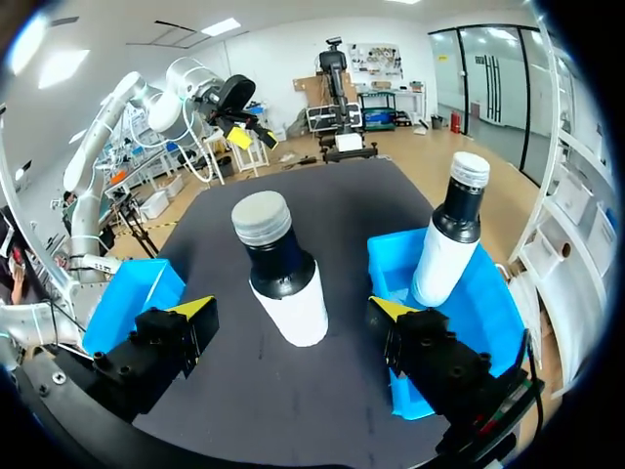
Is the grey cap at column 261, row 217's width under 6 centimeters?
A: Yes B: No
A

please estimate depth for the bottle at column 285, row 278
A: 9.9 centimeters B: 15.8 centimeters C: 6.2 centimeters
B

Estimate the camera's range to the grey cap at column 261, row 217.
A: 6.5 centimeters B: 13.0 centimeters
B

